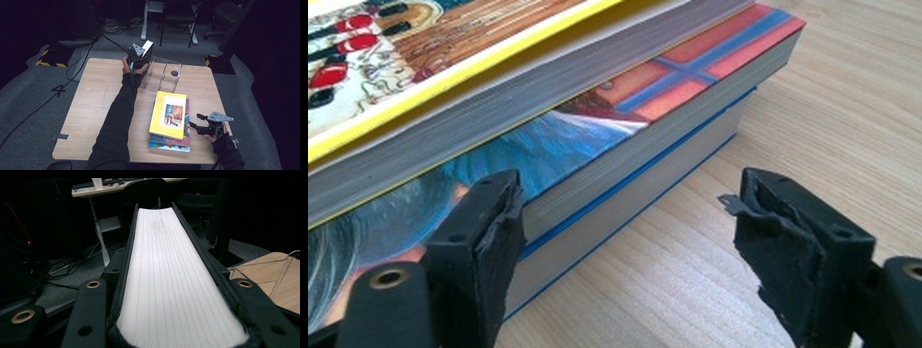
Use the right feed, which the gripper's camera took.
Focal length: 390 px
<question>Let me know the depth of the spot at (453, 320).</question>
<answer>The spot at (453, 320) is at a depth of 3 inches.</answer>
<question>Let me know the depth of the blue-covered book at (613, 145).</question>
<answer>The blue-covered book at (613, 145) is at a depth of 5 inches.</answer>
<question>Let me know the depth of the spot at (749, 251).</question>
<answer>The spot at (749, 251) is at a depth of 4 inches.</answer>
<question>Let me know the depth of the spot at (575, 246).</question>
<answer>The spot at (575, 246) is at a depth of 6 inches.</answer>
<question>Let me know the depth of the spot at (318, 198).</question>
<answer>The spot at (318, 198) is at a depth of 4 inches.</answer>
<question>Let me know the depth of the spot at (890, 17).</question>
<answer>The spot at (890, 17) is at a depth of 11 inches.</answer>
